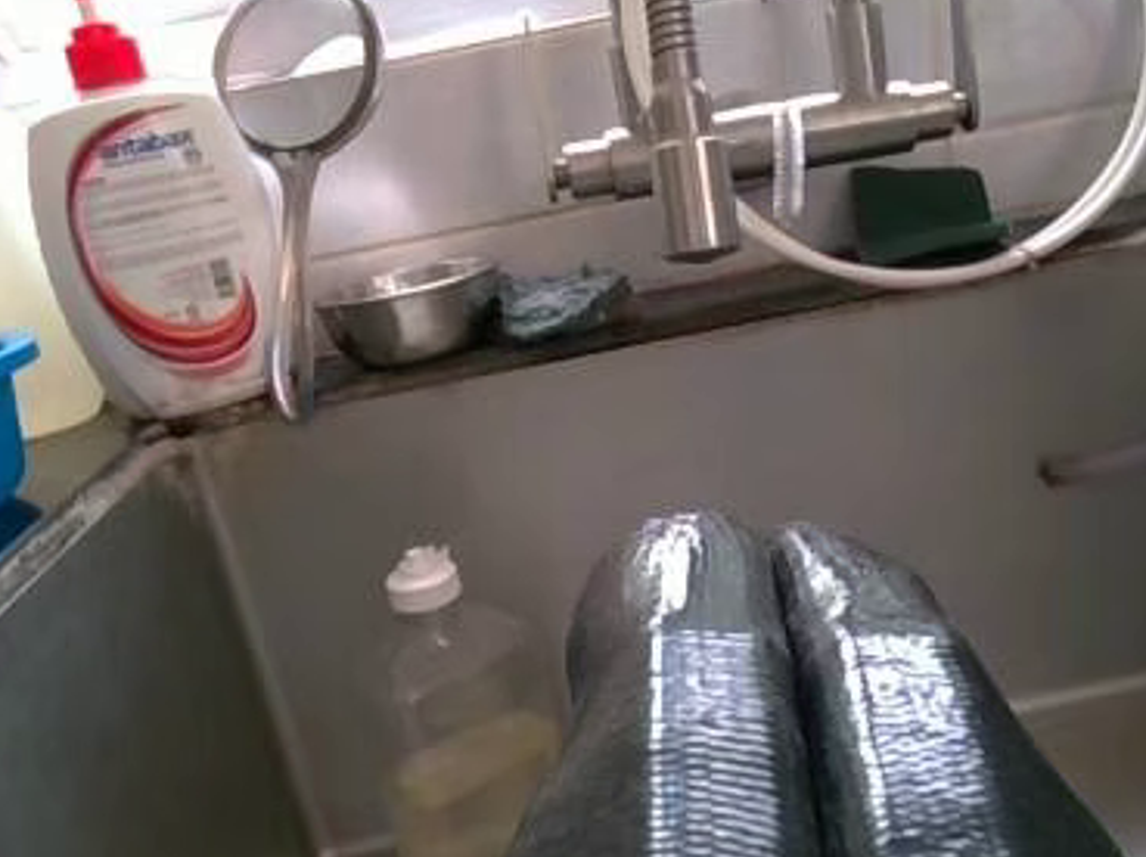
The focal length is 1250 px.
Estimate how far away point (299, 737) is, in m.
0.59
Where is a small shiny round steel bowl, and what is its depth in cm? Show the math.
Position in the image: (408, 315)
Endpoints: (330, 334), (493, 296)
Size in pixels = √((493 - 330)² + (334 - 296)²) = 167 px
True size ≈ 7.4 cm
Depth = focal length · true size / size in pixels = 1250 · 7.4 / 167 = 55.4 cm
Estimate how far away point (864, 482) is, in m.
0.58
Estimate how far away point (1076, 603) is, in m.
0.61
